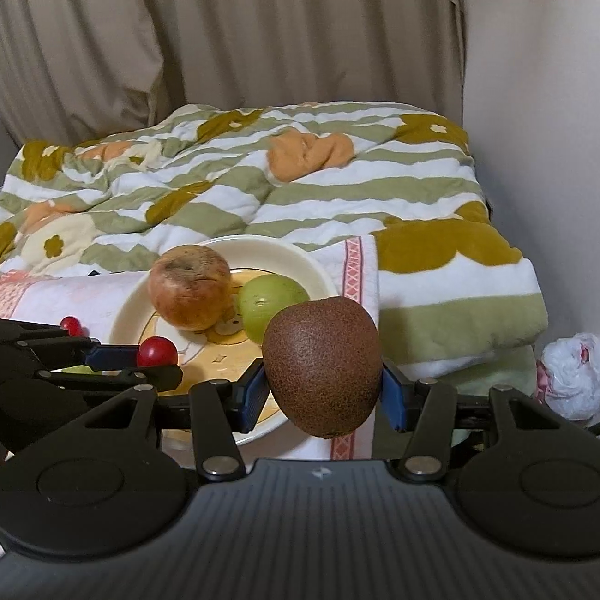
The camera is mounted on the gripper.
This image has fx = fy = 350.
Q: Would a 65 millimeters slot accommodate the brown kiwi at (321, 357) widthwise?
A: yes
Q: What's the length of the vector from the small red tomato at (155, 351) to the brown kiwi at (321, 357), in mm?
A: As the crow flies, the small red tomato at (155, 351) to the brown kiwi at (321, 357) is 154 millimeters.
Q: Figure out whether the green apple at (265, 294) or the brown kiwi at (321, 357) is nearer the camera.
A: Between the brown kiwi at (321, 357) and the green apple at (265, 294), the one more in the foreground is the brown kiwi.
